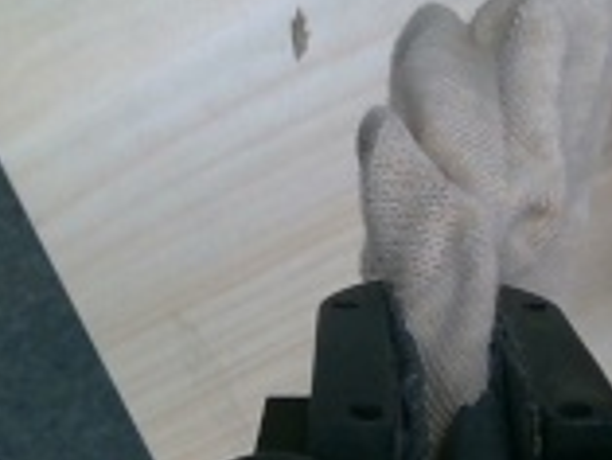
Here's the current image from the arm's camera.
How far away from the viewer does point 99,302 sit? Round it. Answer: 29cm.
how far away is the beige sock at 489,165 from the camera in this shot
Round it. Answer: 11cm.
Need depth of point 103,270 from the camera. Round it. Answer: 29cm.
At what distance from the camera does point 442,48 appear? Round it. Answer: 12cm.
Work out how far the beige sock at 489,165 is from point 465,442. Round it. Answer: 4cm.
Now find how far point 68,395 is from point 485,208. Round it. Answer: 91cm.
Which of point 68,395 and point 485,208 is the camera farther from? Answer: Point 68,395.
i need the depth for point 52,360
Round it. Answer: 95cm.
